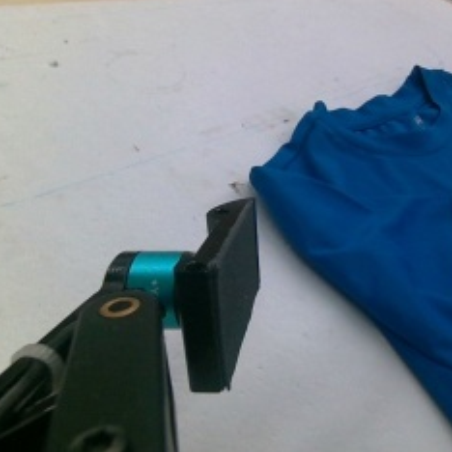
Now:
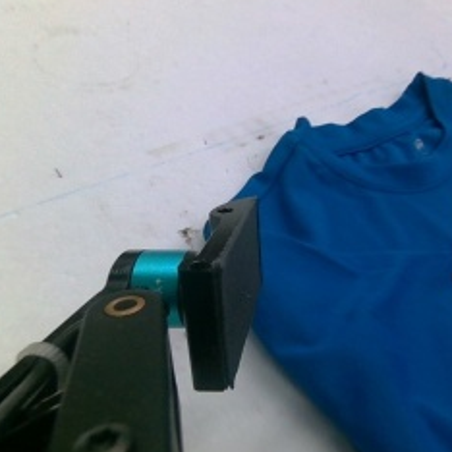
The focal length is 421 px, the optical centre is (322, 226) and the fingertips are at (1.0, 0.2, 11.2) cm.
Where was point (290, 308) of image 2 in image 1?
[318, 224]
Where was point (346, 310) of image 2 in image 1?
[363, 230]
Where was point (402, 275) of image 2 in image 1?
[408, 211]
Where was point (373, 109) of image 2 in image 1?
[378, 95]
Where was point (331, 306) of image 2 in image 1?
[350, 227]
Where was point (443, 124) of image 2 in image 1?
[439, 105]
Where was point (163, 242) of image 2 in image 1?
[216, 193]
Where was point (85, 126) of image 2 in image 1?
[151, 117]
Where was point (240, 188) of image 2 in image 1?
[273, 155]
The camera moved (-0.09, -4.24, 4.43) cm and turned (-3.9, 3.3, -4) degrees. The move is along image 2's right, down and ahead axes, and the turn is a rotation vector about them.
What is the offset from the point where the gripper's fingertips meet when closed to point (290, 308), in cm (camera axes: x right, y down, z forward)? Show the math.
Same point in image 1: (318, 224)
Lens distortion: small
Without the rotation = (318, 224) rotated by (3.9, -3.3, 4) degrees = (295, 194)
Parallax in y = 194 - 308 = -114 px
Pixels from centre = 194 - 226 = -32 px
Depth = (focal length · move down - pixels from centre · move ahead) / parallax = (421 · (-4.24) - (-32) · 4.43) / (-114) = (-1785.04 - (-141.76)) / (-114) = -1643.28 / (-114) = 14.4 cm
Right of the camera = (x - centre x) · depth / focal length = (290 - 322) · 14.4 / 421 = -1.1 cm
Down from the camera = (y - centre y) · depth / focal length = (308 - 226) · 14.4 / 421 = 2.8 cm
From the fingertips = (right, down, depth) - fingertips = (-1.1, 2.8, 14.4) - (1.0, 0.2, 11.2) = (-2.1, 2.6, 3.2) cm
Between the fingers? no
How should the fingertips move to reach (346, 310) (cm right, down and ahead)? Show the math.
Same point in image 1: (363, 230)
Lens distortion: small
Without the rotation = (363, 230) rotated by (3.9, -3.3, 4) degrees = (339, 203)
Parallax in y = 203 - 310 = -107 px
Pixels from centre = 203 - 226 = -23 px
Depth = (focal length · move down - pixels from centre · move ahead) / parallax = (421 · (-4.24) - (-23) · 4.43) / (-107) = (-1785.04 - (-101.89)) / (-107) = -1683.15 / (-107) = 15.7 cm
Right of the camera = (x - centre x) · depth / focal length = (346 - 322) · 15.7 / 421 = 0.9 cm
Down from the camera = (y - centre y) · depth / focal length = (310 - 226) · 15.7 / 421 = 3.1 cm
From the fingertips = (right, down, depth) - fingertips = (0.9, 3.1, 15.7) - (1.0, 0.2, 11.2) = (-0.1, 2.9, 4.5) cm
Between the fingers? no
